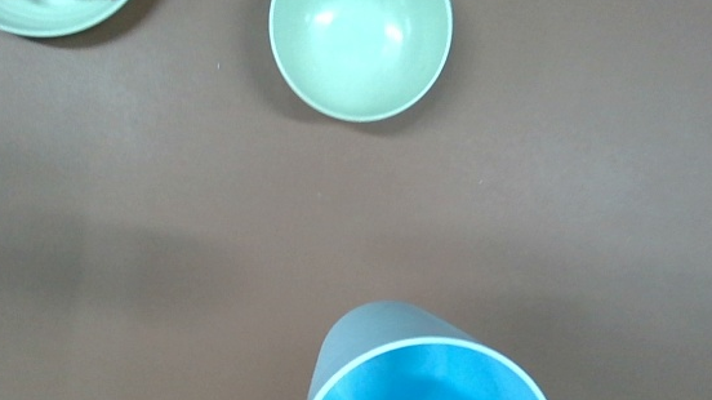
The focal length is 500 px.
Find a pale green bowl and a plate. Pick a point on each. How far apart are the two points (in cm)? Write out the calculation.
Pale green bowl: at (360, 14), depth: about 40.6 cm
Plate: at (39, 14), depth: about 39.7 cm
Difference in the image plane: about 25.8 cm
Depth difference = 40.6 - 39.7 = 0.9 cm
Distance = sqrt(difference in the image plane^2 + depth difference^2) = sqrt(25.8^2 + 0.9^2) = 25.8 cm
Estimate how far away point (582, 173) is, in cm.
45.0
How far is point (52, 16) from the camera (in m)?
0.398
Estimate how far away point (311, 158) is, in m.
0.435
